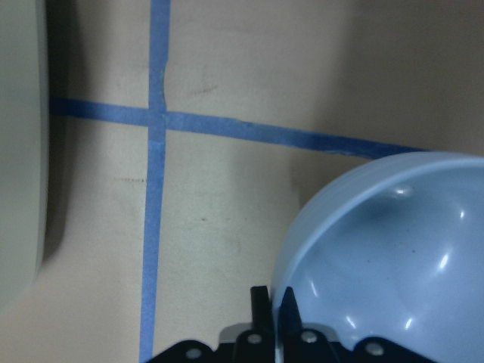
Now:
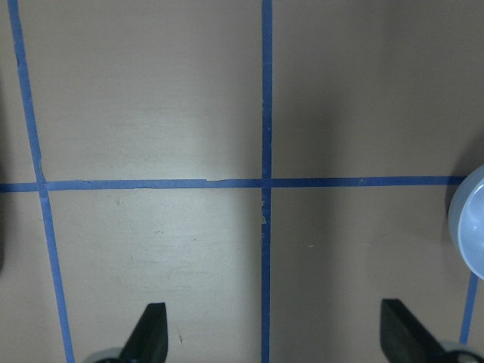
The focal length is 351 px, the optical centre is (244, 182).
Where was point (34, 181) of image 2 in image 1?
[142, 106]
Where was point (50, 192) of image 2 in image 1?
[168, 133]
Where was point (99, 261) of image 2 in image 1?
[228, 266]
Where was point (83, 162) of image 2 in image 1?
[247, 85]
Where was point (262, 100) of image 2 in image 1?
out of view
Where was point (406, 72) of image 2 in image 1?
out of view
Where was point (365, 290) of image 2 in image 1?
out of view
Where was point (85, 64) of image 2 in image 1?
out of view
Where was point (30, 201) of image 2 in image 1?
[128, 143]
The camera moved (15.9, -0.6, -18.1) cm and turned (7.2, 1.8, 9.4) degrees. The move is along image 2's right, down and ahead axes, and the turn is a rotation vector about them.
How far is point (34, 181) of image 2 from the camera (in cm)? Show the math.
Same point in image 1: (142, 106)
Lens distortion: small
Corrected for the turn = (142, 106) rotated by (-7.2, -1.8, -9.4) degrees = (124, 169)
Disparity in x = 124 − 34 = 90 px
Pixels from centre = 124 − 244 = -120 px
Depth = (focal length × move right − pixels from centre × move ahead) ÷ disparity = (351 × 15.9 − (-120) × (-18.1)) ÷ 90 = (5580.9 − 2172) ÷ 90 = 3408.9 ÷ 90 = 37.9 cm
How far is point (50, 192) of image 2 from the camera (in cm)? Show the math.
Same point in image 1: (168, 133)
Lens distortion: small
Corrected for the turn = (168, 133) rotated by (-7.2, -1.8, -9.4) degrees = (154, 191)
Disparity in x = 154 − 50 = 104 px
Pixels from centre = 154 − 244 = -90 px
Depth = (focal length × move right − pixels from centre × move ahead) ÷ disparity = (351 × 15.9 − (-90) × (-18.1)) ÷ 104 = (5580.9 − 1629) ÷ 104 = 3951.9 ÷ 104 = 38.0 cm
